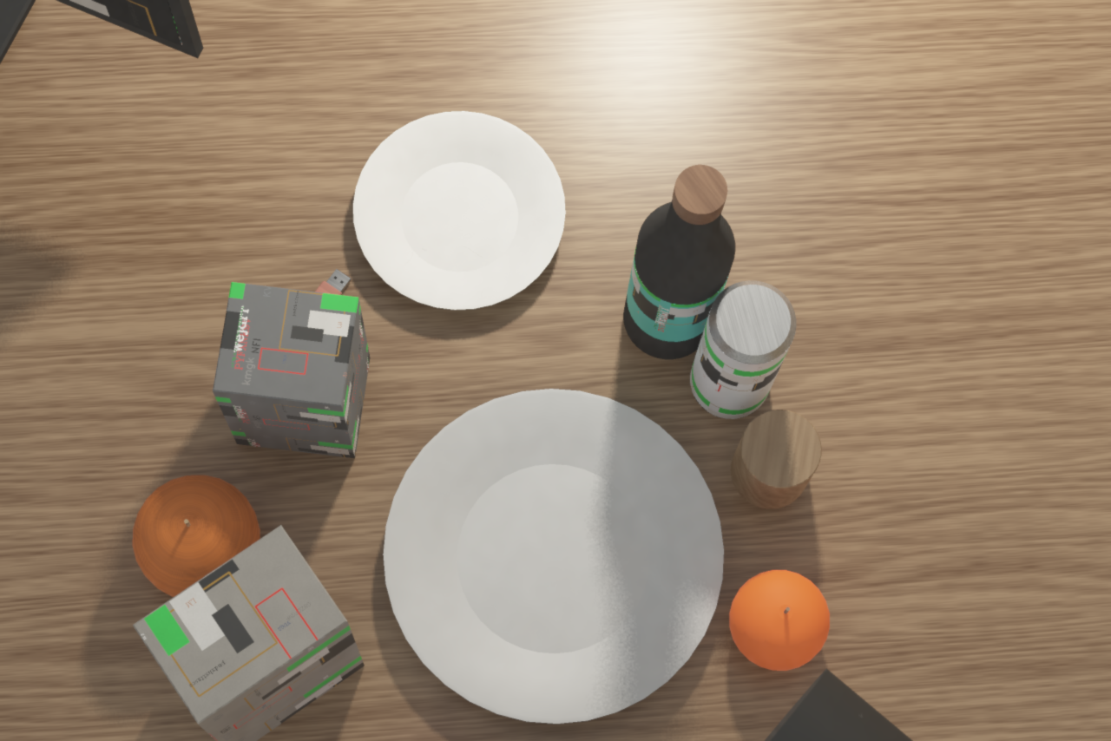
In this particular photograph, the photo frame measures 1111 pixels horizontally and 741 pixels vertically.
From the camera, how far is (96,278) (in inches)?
54.90

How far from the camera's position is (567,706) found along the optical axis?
4.278 ft

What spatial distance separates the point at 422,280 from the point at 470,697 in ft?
0.917

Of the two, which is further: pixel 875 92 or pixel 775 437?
pixel 875 92

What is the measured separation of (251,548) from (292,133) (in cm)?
36.4

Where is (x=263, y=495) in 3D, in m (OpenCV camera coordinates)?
(-0.190, 0.081, 1.355)

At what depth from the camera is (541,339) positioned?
139.1 centimetres

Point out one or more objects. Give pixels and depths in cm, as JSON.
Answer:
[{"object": "can", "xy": [742, 349], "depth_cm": 125.3}]

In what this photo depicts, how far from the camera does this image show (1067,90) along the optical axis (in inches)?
57.28

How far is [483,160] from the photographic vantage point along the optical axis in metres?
1.420

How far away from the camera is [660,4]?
4.805 ft

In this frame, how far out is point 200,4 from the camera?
4.771ft

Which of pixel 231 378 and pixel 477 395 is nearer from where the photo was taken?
pixel 231 378

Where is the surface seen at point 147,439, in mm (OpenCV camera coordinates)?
(-267, 45, 1364)

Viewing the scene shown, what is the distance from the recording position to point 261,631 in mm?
1164

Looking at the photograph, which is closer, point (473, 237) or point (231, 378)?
point (231, 378)

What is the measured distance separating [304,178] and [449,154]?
0.327 feet

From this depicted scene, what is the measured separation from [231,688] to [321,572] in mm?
195
